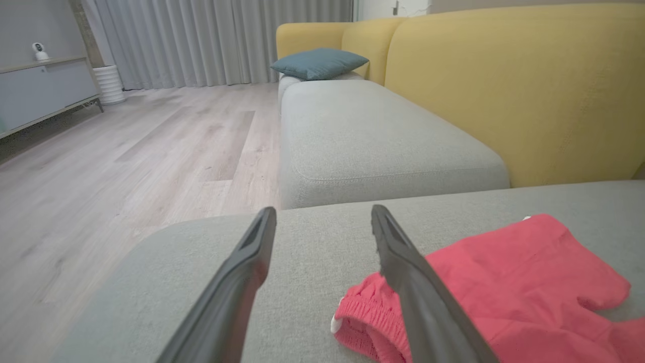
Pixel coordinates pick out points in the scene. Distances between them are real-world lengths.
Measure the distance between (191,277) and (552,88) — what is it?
77.2 cm

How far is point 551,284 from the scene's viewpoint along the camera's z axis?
0.727 feet

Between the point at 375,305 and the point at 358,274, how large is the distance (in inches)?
3.37

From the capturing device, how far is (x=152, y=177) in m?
1.211

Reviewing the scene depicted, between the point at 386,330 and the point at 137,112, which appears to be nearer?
the point at 386,330

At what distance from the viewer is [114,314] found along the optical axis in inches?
9.87

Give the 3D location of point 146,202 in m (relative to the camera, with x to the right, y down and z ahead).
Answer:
(-0.745, 0.044, 1.030)

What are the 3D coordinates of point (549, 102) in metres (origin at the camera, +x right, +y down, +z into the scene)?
(0.507, -0.202, 0.531)

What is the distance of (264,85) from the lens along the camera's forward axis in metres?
3.147

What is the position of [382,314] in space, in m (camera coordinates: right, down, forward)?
(0.044, 0.089, 0.179)

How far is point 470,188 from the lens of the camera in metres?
0.581

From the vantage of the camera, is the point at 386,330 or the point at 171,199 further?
the point at 171,199

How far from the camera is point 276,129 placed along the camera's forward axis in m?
1.773

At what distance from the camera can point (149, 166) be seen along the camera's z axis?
131.4 cm

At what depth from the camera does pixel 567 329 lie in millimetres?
174

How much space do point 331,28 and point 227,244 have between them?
262.1cm

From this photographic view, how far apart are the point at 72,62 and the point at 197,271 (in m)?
2.715

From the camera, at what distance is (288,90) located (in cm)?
130.4

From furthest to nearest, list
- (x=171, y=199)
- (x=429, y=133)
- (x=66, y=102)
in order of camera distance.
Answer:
(x=66, y=102) → (x=171, y=199) → (x=429, y=133)

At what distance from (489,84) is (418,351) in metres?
0.853

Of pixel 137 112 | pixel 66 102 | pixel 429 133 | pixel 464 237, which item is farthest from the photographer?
pixel 137 112

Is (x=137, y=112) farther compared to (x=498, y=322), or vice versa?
(x=137, y=112)

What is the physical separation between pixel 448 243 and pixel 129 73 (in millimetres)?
4059
